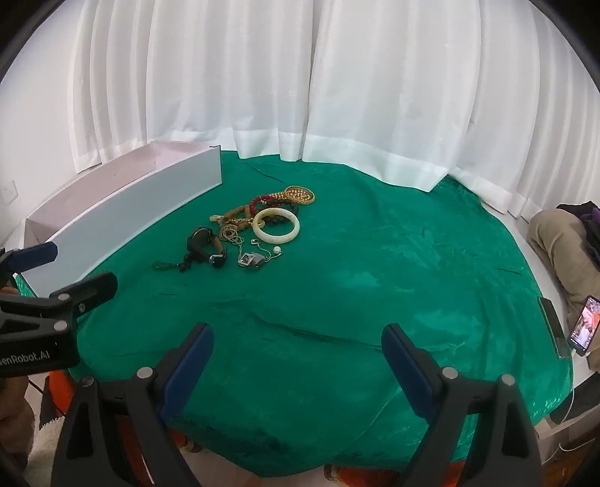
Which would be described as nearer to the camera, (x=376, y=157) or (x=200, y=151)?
(x=200, y=151)

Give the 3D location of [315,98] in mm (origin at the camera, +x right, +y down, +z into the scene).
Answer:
(55, -436, 524)

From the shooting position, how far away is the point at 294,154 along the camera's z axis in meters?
0.639

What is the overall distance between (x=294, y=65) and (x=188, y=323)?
64.9 centimetres

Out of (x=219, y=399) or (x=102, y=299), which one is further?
(x=219, y=399)

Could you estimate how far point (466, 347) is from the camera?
23.2 cm

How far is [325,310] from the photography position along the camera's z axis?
0.899ft

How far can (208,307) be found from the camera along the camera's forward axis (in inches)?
10.42

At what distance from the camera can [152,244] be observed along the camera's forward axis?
0.344 meters

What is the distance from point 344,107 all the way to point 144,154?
0.573 metres

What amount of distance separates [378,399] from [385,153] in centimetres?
58.1

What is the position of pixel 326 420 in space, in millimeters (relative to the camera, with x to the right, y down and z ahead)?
(30, 150, 177)

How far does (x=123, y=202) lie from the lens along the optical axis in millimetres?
306

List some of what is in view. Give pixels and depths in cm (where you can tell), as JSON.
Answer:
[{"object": "dark pendant", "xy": [162, 266], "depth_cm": 30.8}, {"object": "pale bangle", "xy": [276, 225]}]

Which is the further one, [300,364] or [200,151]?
[200,151]

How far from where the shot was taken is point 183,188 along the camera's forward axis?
0.421 m

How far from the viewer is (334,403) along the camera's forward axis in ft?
0.625

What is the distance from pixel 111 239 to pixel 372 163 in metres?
0.653
